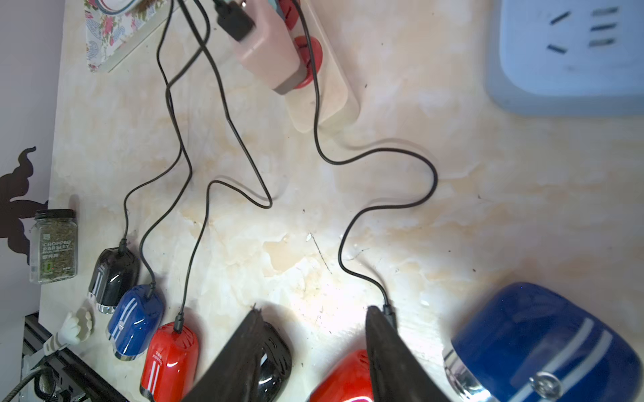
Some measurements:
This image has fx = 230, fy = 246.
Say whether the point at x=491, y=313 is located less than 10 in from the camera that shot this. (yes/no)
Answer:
Yes.
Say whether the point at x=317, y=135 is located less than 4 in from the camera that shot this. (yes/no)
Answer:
No.
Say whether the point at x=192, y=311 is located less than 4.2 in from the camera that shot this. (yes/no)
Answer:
No.
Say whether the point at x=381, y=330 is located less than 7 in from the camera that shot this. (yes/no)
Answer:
Yes.
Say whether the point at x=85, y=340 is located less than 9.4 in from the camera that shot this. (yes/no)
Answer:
No.
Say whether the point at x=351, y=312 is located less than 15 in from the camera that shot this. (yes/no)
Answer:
Yes.
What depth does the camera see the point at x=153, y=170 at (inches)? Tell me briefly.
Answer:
Estimated at 11.6 in.
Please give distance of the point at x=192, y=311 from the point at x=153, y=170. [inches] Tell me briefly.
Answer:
I get 6.8 in.
